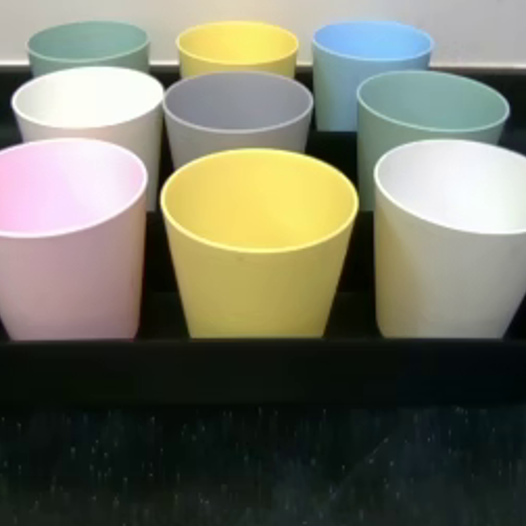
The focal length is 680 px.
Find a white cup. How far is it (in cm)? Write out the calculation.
Pixel: (468, 199)
Opposite edges: (470, 142), (470, 337)
Apparent span = 337 − 142 = 195 px
True span ≈ 8.3 cm
Depth = focal length × true span / apparent span = 680 × 8.3 / 195 = 28.9 cm
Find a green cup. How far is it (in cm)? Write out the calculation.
Pixel: (418, 103)
Opposite edges: (357, 150), (483, 84)
Apparent span = √((483 − 357)² + (150 − 84)²) = 142 px
True span ≈ 7.7 cm
Depth = focal length × true span / apparent span = 680 × 7.7 / 142 = 36.9 cm
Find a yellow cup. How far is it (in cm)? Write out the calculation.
Pixel: (259, 205)
Opposite edges: (258, 148), (263, 334)
Apparent span = √((263 − 258)² + (334 − 148)²) = 186 px
True span ≈ 7.9 cm
Depth = focal length × true span / apparent span = 680 × 7.9 / 186 = 28.9 cm
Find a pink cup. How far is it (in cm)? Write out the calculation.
Pixel: (46, 197)
Opposite edges: (49, 140), (49, 339)
Apparent span = 339 − 140 = 199 px
True span ≈ 8.3 cm
Depth = focal length × true span / apparent span = 680 × 8.3 / 199 = 28.4 cm
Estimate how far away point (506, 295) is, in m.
0.26
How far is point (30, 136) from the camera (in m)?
0.33
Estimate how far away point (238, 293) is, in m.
0.25
